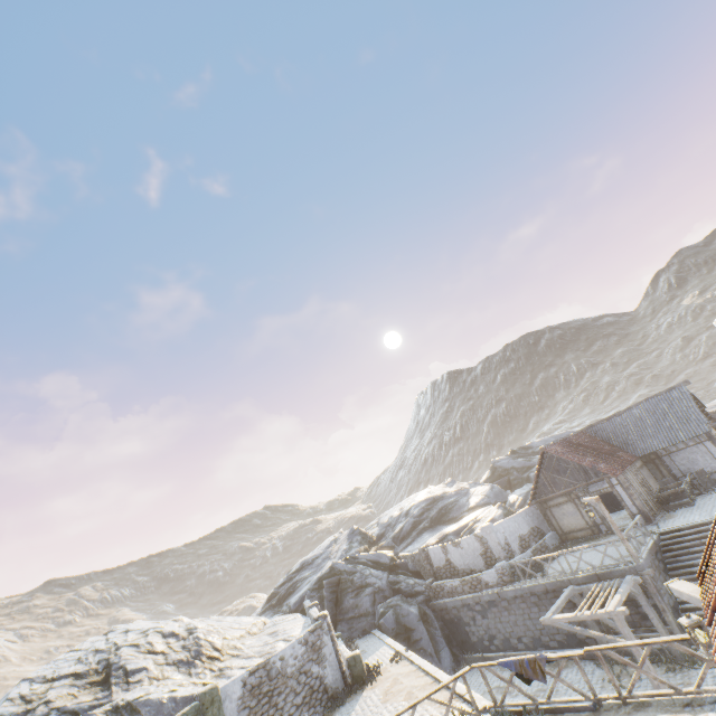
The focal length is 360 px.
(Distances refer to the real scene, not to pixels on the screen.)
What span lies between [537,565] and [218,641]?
19191mm

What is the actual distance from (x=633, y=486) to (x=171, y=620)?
30.6 meters

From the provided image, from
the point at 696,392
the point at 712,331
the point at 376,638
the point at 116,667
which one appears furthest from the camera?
the point at 712,331

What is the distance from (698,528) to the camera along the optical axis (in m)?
17.3

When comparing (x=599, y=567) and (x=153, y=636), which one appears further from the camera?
(x=153, y=636)

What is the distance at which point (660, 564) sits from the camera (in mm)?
17031

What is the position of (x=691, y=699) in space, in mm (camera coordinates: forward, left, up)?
(7941, -7408, -7582)

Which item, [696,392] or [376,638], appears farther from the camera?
[696,392]

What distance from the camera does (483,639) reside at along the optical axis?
70.2ft

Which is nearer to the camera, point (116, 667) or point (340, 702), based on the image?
point (340, 702)

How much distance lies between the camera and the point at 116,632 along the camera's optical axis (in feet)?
74.7

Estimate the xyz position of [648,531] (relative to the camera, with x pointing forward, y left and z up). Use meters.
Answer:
(18.05, -14.63, -8.77)

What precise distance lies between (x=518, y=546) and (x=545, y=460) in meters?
5.85

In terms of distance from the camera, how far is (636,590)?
603 inches

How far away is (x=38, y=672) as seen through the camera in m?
18.7

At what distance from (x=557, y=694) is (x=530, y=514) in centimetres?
1039

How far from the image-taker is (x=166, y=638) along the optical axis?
69.1ft

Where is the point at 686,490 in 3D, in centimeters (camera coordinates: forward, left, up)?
(2047, -1877, -758)

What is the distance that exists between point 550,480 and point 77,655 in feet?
99.9

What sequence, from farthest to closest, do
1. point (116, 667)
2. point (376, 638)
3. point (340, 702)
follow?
point (376, 638) → point (116, 667) → point (340, 702)

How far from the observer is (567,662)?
57.5 ft

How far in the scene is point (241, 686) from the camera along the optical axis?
1378 centimetres

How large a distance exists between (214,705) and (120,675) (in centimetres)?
862
